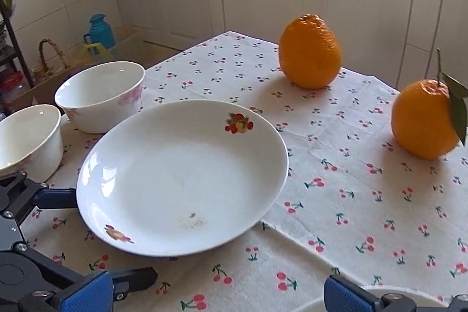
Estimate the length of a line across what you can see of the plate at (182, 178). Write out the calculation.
True size ≈ 17.8 cm
Edge pixels: (77, 200), (287, 156)
Apparent size = √((287 - 77)² + (200 - 156)²) = 215 px
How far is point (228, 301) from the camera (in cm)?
22.3
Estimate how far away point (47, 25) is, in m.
1.42
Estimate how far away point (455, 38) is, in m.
0.65
